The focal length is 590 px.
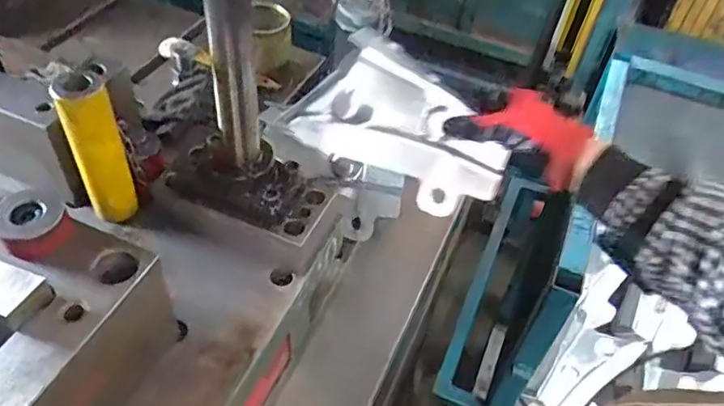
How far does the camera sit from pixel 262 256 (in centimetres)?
52.1

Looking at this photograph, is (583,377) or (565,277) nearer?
(565,277)

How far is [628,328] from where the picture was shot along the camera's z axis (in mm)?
1127

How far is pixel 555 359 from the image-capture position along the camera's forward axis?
40.67 inches

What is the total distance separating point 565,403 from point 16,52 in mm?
1036

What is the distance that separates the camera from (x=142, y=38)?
100.5cm

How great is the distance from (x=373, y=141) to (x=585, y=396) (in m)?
0.717

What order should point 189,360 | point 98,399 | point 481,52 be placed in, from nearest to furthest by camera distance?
point 98,399, point 189,360, point 481,52

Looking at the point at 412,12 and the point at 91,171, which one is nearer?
the point at 91,171

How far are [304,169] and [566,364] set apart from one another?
627 mm

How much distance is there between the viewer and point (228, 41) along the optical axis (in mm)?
408

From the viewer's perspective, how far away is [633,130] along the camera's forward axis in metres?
1.256

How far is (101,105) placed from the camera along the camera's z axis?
0.460 metres

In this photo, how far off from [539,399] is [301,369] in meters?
0.582

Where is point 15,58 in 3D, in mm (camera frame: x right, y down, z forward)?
(-500, -209, 853)

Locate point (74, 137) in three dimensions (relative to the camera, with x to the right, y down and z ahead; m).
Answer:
(-0.231, -0.052, 0.472)

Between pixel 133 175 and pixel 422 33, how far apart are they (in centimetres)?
142.4

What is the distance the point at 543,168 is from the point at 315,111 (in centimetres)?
22.2

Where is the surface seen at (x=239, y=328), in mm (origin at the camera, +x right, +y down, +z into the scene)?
(-99, 102, 477)

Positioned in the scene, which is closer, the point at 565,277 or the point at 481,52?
the point at 565,277

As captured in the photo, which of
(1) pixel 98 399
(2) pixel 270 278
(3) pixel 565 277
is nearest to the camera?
(1) pixel 98 399

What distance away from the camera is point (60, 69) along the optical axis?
0.818 meters

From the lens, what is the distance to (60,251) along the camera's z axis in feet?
1.275
